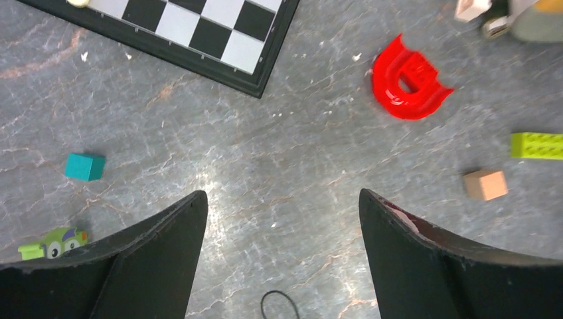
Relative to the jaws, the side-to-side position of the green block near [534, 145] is 31.5cm to the right.
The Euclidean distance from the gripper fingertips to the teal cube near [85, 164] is 25.7cm.
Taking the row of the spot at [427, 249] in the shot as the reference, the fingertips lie above it.
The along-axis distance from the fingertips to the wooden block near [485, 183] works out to 11.3cm.
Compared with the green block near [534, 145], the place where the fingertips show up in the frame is lower.
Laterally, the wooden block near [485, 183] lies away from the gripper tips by 24.1cm to the right.
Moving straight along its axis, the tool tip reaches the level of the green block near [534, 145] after 15.8cm.
